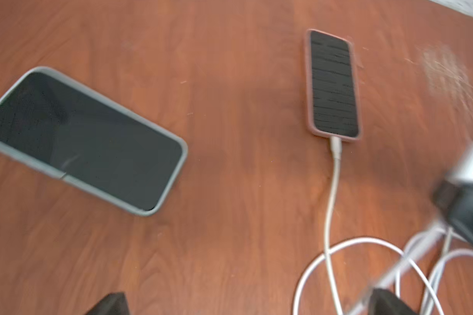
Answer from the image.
To bring the fingertips to the phone at (57, 126), the gripper must move 16 cm to the left, 1 cm up and 14 cm forward.
